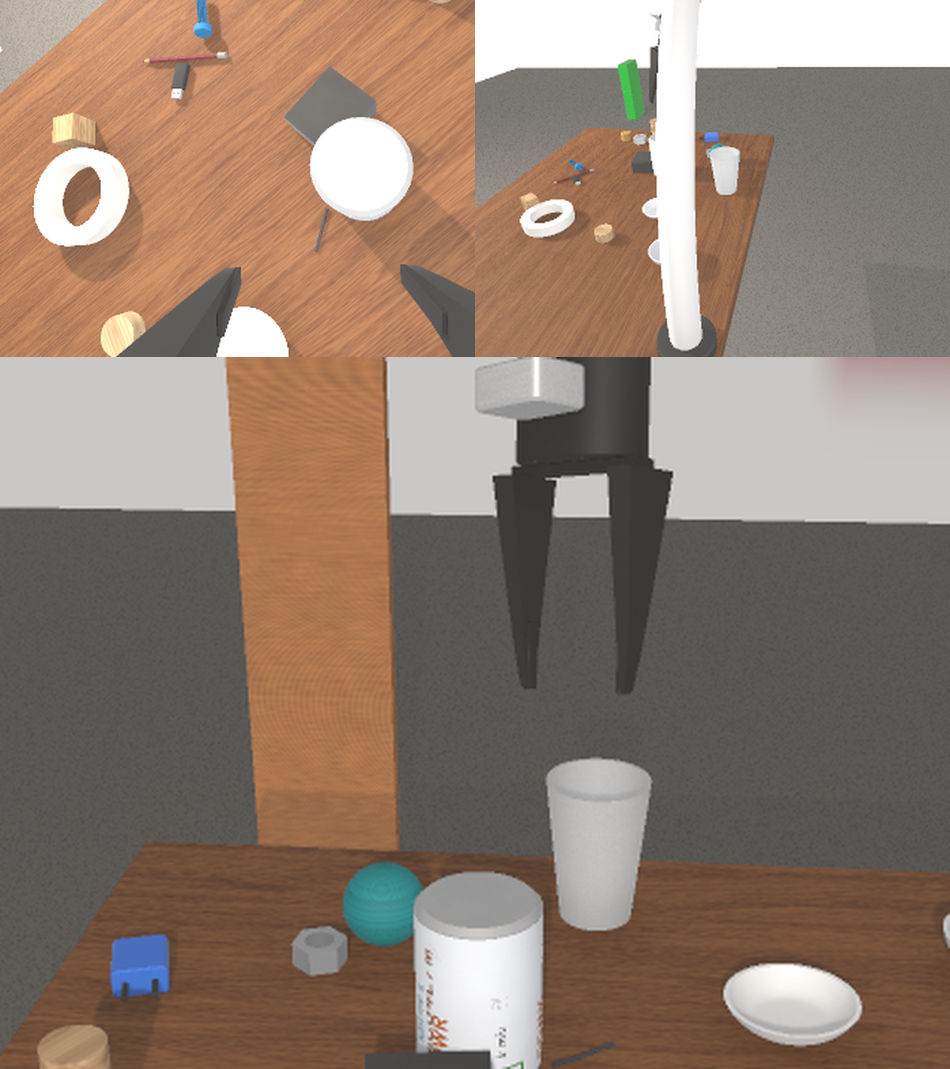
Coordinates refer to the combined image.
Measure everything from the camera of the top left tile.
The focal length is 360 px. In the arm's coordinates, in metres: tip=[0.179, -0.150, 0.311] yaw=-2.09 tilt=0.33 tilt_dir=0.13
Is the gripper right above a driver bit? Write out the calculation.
Driver bit: pixel (321, 229)
Where the gripper would land: (350, 248)
Error right in the picture ≈ -0.026 m
Error up in the picture ≈ 0.020 m
Picture right, in the arm's axes = (cos(yaw), sin(yaw)) = (cos(-2.09), sin(-2.09)) = (-0.496, -0.868)
Picture up, in the arm's axes = (-sin(yaw), cos(yaw)) = (0.868, -0.496)
Move = error right × picture right + error up × picture up = -0.026 × (-0.496, -0.868) + 0.020 × (0.868, -0.496) = (0.030, 0.013) m
Goal = tip + move = (0.179, -0.150) + (0.030, 0.013) = (0.209, -0.137) m
Length of the move = √(0.030² + 0.013²) = 0.033 m
Lined up (within 0.02 m)? 0.033 ≥ 0.02, so no
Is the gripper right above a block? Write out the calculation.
Block: pixel (328, 105)
Where the gripper would land: (350, 248)
Error right in the picture ≈ -0.009 m
Error up in the picture ≈ 0.137 m
Picture right, in the arm's axes = (cos(yaw), sin(yaw)) = (cos(-2.09), sin(-2.09)) = (-0.496, -0.868)
Picture up, in the arm's axes = (-sin(yaw), cos(yaw)) = (0.868, -0.496)
Move = error right × picture right + error up × picture up = -0.009 × (-0.496, -0.868) + 0.137 × (0.868, -0.496) = (0.123, -0.060) m
Goal = tip + move = (0.179, -0.150) + (0.123, -0.060) = (0.302, -0.210) m
Length of the move = √(0.123² + (-0.060)²) = 0.137 m
Lined up (within 0.02 m)? 0.137 ≥ 0.02, so no
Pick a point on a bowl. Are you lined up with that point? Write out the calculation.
Bowl: pixel (251, 356)
Where the gripper would land: (350, 248)
Error right in the picture ≈ -0.100 m
Error up in the picture ≈ -0.097 m
Picture right, in the arm's axes = (cos(yaw), sin(yaw)) = (cos(-2.09), sin(-2.09)) = (-0.496, -0.868)
Picture up, in the arm's axes = (-sin(yaw), cos(yaw)) = (0.868, -0.496)
Move = error right × picture right + error up × picture up = -0.100 × (-0.496, -0.868) + (-0.097) × (0.868, -0.496) = (-0.035, 0.135) m
Goal = tip + move = (0.179, -0.150) + (-0.035, 0.135) = (0.144, -0.015) m
Length of the move = √((-0.035)² + 0.135²) = 0.139 m
Lined up (within 0.02 m)? 0.139 ≥ 0.02, so no
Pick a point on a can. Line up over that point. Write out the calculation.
Can: pixel (361, 168)
Where the gripper would land: (350, 248)
Error right in the picture ≈ 0.018 m
Error up in the picture ≈ 0.061 m
Picture right, in the arm's axes = (cos(yaw), sin(yaw)) = (cos(-2.09), sin(-2.09)) = (-0.496, -0.868)
Picture up, in the arm's axes = (-sin(yaw), cos(yaw)) = (0.868, -0.496)
Move = error right × picture right + error up × picture up = 0.018 × (-0.496, -0.868) + 0.061 × (0.868, -0.496) = (0.044, -0.046) m
Goal = tip + move = (0.179, -0.150) + (0.044, -0.046) = (0.223, -0.196) m
Length of the move = √(0.044² + (-0.046)²) = 0.064 m
Lined up already (within 0.02 m)? 0.064 ≥ 0.02, so no
